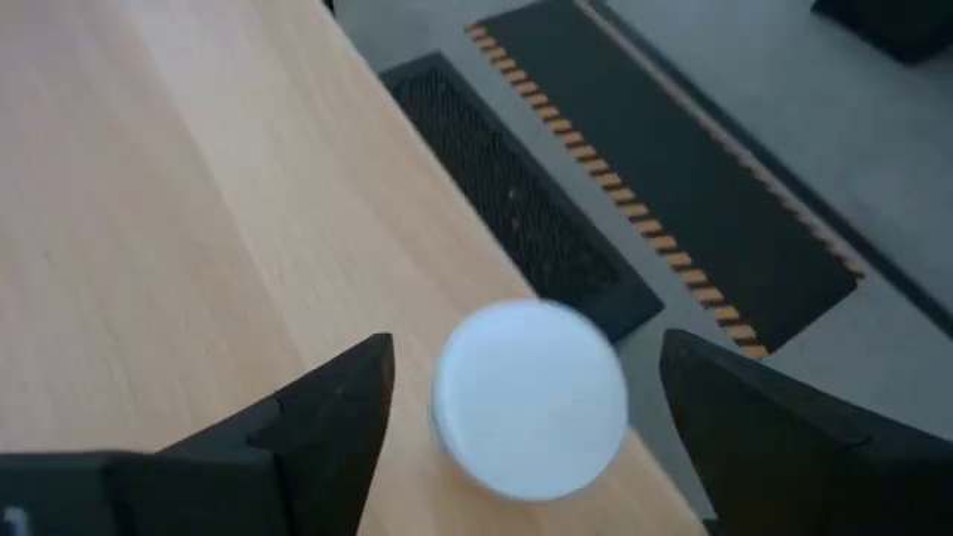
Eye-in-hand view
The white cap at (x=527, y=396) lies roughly 1.0 cm from the fingertips.
